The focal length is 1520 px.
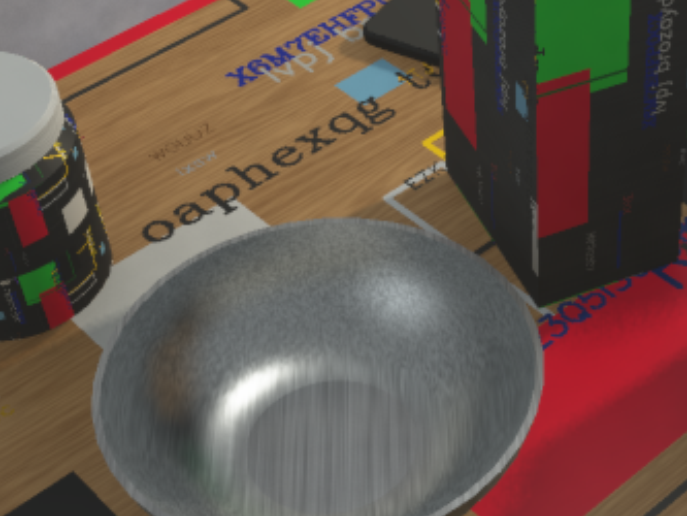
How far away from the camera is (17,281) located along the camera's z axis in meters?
0.625

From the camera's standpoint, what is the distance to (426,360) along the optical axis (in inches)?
23.97

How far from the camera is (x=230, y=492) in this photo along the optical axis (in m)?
0.576

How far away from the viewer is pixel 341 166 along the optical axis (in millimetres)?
717

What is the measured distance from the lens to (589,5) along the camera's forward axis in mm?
540

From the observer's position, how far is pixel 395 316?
61.9cm

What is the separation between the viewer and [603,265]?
0.632m

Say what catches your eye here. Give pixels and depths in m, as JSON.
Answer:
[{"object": "box", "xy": [564, 50], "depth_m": 0.549}]

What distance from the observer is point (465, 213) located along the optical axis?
2.245 feet
